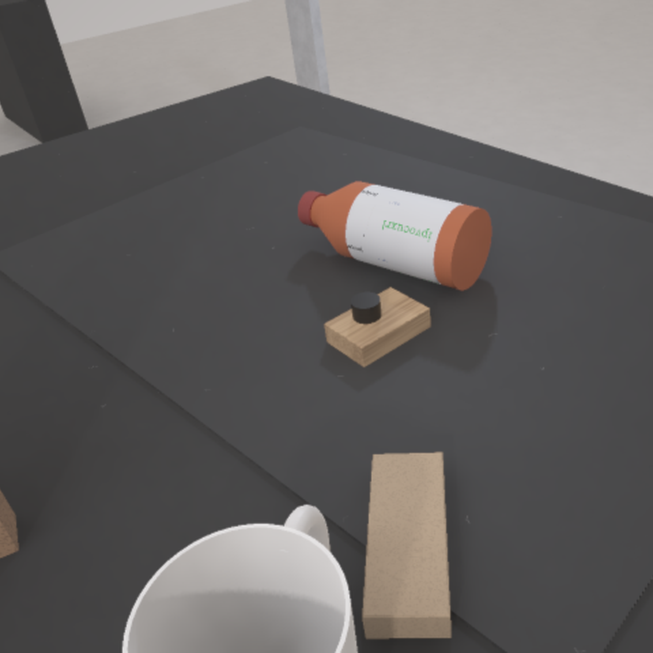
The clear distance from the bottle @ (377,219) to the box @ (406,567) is 16.9 centimeters.
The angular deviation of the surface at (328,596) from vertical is 2 degrees.
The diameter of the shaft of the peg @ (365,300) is 2.1 centimeters.
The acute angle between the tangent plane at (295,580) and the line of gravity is 2 degrees.
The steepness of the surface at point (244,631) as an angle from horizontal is 87 degrees.
